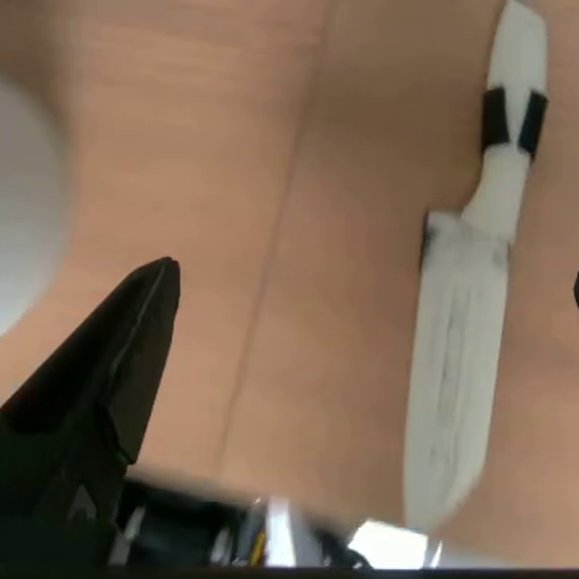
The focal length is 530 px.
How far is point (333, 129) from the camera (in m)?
0.31
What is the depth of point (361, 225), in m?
0.30
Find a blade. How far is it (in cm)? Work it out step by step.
Position in the image: (468, 238)
Endpoints: (423, 257), (507, 271)
Size in the image = sqrt((507 - 423)^2 + (271 - 257)^2) = 85 px
Real size ≈ 4.6 cm
Distance from the camera = focal length * real size / size in the image = 530 * 4.6 / 85 = 28.7 cm
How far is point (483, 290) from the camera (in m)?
0.28
